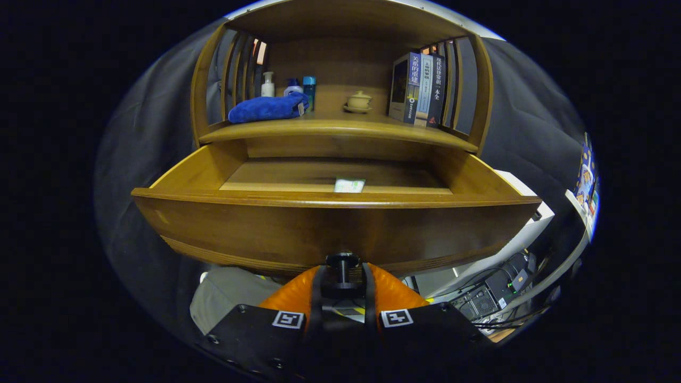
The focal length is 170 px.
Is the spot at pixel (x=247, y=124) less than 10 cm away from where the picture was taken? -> no
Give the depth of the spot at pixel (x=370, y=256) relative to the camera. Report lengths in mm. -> That's 143 mm.
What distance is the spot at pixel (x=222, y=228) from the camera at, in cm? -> I'd estimate 12.1 cm.
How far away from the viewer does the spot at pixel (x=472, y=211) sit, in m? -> Roughly 0.122 m.
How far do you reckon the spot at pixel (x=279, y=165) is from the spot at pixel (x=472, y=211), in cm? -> Straight line: 41.1 cm.
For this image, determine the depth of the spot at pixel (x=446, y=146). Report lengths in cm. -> Looks like 26.4 cm.
